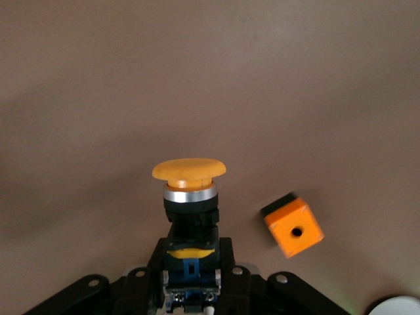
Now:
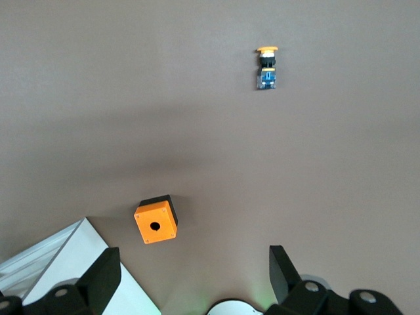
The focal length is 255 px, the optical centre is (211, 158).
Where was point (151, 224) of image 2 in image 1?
[293, 231]
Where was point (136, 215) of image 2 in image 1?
[272, 225]
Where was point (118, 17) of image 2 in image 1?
out of view
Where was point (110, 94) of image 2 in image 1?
[201, 92]
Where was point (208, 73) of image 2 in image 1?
[309, 30]
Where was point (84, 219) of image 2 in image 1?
hidden
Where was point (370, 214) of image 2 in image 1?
out of view
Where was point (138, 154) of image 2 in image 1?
[248, 154]
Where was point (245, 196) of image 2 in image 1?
[381, 166]
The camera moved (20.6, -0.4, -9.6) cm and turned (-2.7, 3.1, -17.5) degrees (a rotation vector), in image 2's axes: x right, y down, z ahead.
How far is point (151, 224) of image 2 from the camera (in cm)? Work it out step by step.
In image 1: (293, 231)
Lens distortion: small
Without the rotation = (293, 231) rotated by (2.7, -3.1, 17.5) degrees = (254, 236)
Parallax in x = 254 - 151 = 103 px
Pixels from centre = 254 - 211 = 43 px
Depth = (focal length * move right - pixels from centre * move ahead) / parallax = (255 * 20.6 - 43 * (-9.6)) / 103 = (5253 - (-412.8)) / 103 = 5665.8 / 103 = 55.0 cm
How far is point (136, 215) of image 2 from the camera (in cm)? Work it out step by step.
In image 1: (272, 225)
Lens distortion: small
Without the rotation = (272, 225) rotated by (2.7, -3.1, 17.5) degrees = (237, 225)
Parallax in x = 237 - 136 = 101 px
Pixels from centre = 237 - 211 = 26 px
Depth = (focal length * move right - pixels from centre * move ahead) / parallax = (255 * 20.6 - 26 * (-9.6)) / 101 = (5253 - (-249.6)) / 101 = 5502.6 / 101 = 54.5 cm
